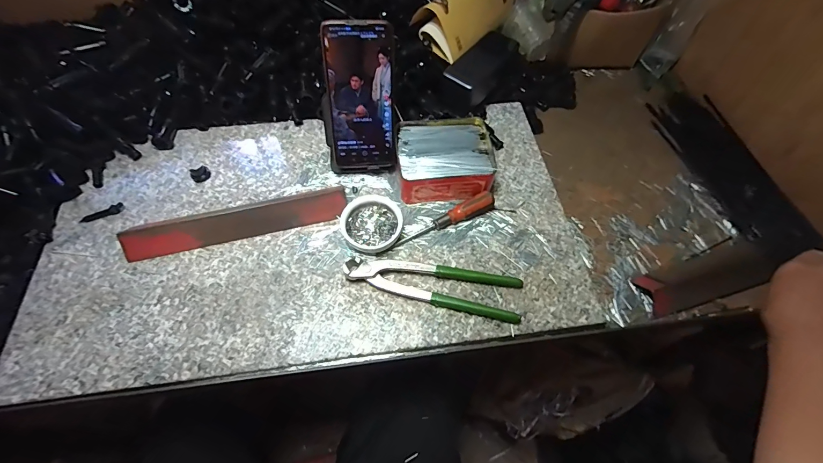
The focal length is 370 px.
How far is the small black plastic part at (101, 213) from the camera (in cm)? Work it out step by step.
Edges: (79, 221), (124, 207)
Physical size across the view ≈ 5.9 cm
Size in pixels = √((124 - 79)² + (221 - 207)²) = 47 px
Depth = focal length × physical size / size in pixels = 370 × 5.9 / 47 = 46.4 cm
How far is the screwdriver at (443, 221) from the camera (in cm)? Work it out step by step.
Edges: (392, 246), (493, 197)
Physical size across the view ≈ 13.9 cm
Size in pixels = √((493 - 392)² + (246 - 197)²) = 112 px
Depth = focal length × physical size / size in pixels = 370 × 13.9 / 112 = 45.9 cm
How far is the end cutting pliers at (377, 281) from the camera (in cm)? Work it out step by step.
Edges: (345, 276), (520, 315)
Physical size across the view ≈ 20.3 cm
Size in pixels = √((520 - 345)² + (315 - 276)²) = 179 px
Depth = focal length × physical size / size in pixels = 370 × 20.3 / 179 = 42.0 cm
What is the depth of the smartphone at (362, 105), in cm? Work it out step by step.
Edges: (356, 19), (362, 171)
Physical size across the view ≈ 18.2 cm
Size in pixels = √((362 - 356)² + (171 - 19)²) = 152 px
Depth = focal length × physical size / size in pixels = 370 × 18.2 / 152 = 44.3 cm
